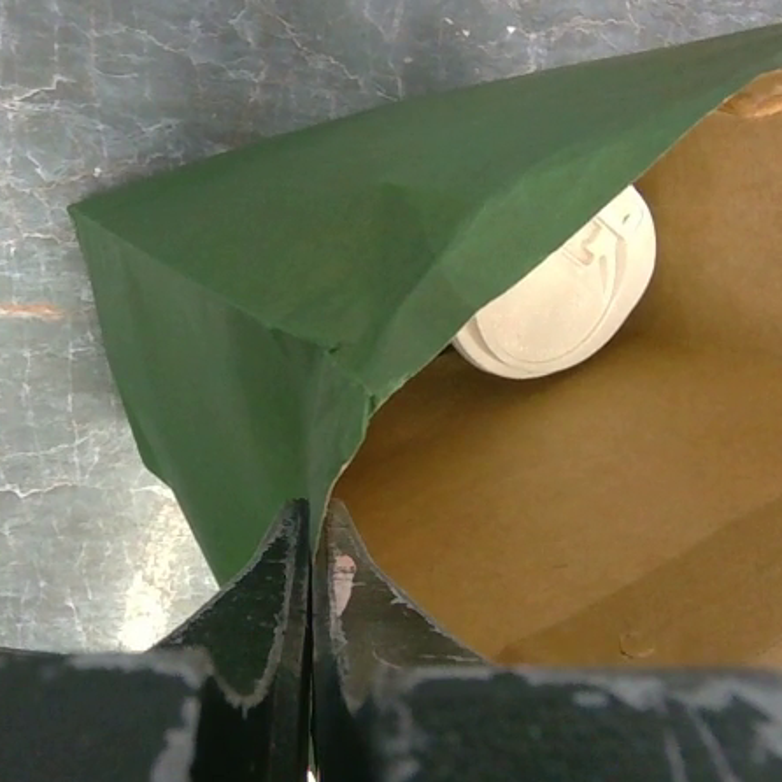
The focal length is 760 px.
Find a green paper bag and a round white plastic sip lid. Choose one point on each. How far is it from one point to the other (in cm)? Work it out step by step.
Green paper bag: at (647, 507), depth ~ 23.4 cm
Round white plastic sip lid: at (554, 316), depth ~ 27.8 cm
Difference across the image ~ 6.7 cm
Depth difference = 27.8 - 23.4 = 4.4 cm
Straight-line distance = sqrt(difference across the image**2 + depth difference**2) = sqrt(6.7**2 + 4.4**2) = 8.0 cm
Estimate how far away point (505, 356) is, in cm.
28.2
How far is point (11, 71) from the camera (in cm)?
30.7
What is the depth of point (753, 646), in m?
0.182
